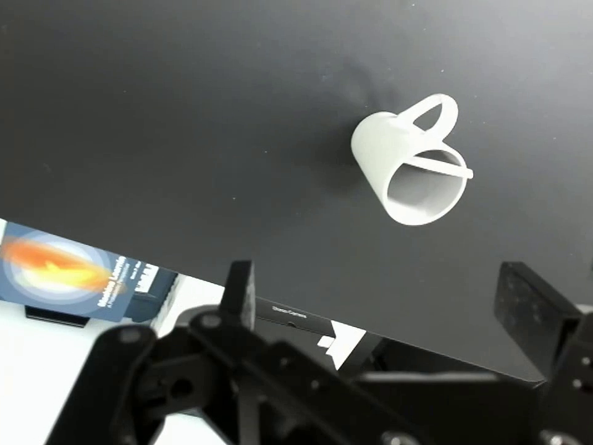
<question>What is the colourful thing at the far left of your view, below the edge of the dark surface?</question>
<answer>It's a printed item, like a book or booklet cover, with an orange and blue design.</answer>
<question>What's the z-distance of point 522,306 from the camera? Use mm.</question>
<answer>143</answer>
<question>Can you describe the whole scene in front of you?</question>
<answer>I'm looking at a dark, smooth surface with a white mug on it, and a slim white stick-like item rests in the mug's opening. Beyond the surface's edge there is a printed item with an orange and blue design, along with some white and black things. Parts of my black gripper show along the bottom of the view.</answer>
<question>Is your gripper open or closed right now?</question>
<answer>My gripper is open, with its two black fingers spread well apart.</answer>
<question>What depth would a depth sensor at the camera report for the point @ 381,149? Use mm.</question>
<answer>456</answer>
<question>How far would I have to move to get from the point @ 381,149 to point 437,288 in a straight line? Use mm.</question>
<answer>329</answer>
